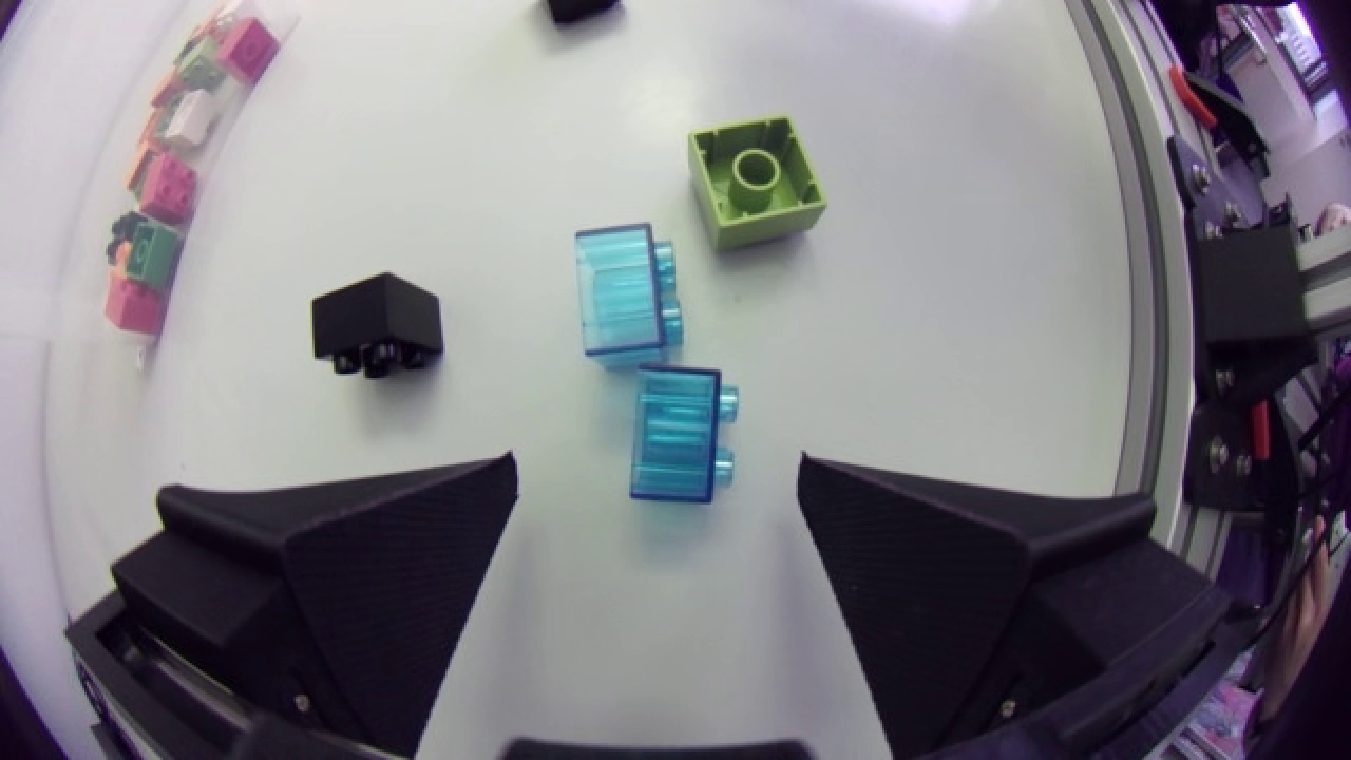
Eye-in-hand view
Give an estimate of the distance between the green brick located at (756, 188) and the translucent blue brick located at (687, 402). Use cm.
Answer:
6.1 centimeters
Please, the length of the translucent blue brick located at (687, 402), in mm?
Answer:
31 millimeters
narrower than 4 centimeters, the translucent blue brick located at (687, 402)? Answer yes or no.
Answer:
yes
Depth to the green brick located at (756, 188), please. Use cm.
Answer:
12.4 centimeters
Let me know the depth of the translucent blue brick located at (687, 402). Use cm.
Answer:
11.2 centimeters
